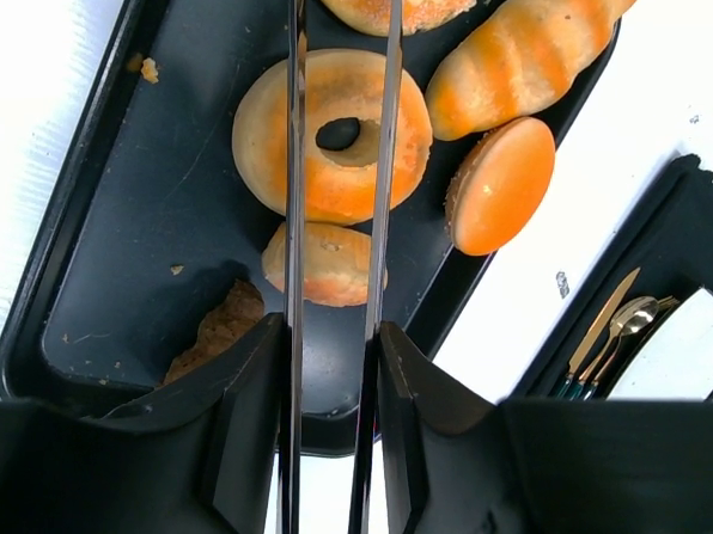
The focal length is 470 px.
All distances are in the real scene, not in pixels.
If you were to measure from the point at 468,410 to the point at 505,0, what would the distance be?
0.827 ft

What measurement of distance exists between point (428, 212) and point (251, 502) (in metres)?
0.224

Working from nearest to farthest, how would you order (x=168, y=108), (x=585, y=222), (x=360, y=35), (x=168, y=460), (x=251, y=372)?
(x=168, y=460)
(x=251, y=372)
(x=168, y=108)
(x=360, y=35)
(x=585, y=222)

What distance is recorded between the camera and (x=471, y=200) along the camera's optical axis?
258mm

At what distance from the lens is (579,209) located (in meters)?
0.358

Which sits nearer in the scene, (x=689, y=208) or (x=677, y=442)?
(x=677, y=442)

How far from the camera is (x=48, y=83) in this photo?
186 mm

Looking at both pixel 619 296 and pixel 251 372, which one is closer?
pixel 251 372

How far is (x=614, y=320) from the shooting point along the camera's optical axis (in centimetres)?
42.5

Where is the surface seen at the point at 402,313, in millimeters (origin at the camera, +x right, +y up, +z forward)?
(31, -32, 321)

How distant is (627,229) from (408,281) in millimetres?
205

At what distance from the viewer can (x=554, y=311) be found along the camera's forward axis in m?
0.396

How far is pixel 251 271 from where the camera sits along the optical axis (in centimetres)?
25.7

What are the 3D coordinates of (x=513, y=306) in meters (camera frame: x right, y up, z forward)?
(0.124, -0.031, 0.371)

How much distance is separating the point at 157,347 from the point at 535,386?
0.321 meters

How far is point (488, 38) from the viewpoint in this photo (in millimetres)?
236

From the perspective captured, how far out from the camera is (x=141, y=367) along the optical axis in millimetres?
252

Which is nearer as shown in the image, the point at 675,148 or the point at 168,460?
the point at 168,460

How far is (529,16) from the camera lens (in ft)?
0.760

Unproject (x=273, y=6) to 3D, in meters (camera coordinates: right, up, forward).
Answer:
(-0.037, 0.117, 0.210)

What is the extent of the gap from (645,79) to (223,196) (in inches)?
11.92

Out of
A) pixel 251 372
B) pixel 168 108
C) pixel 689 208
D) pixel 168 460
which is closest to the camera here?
pixel 168 460

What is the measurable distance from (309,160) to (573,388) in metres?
0.361
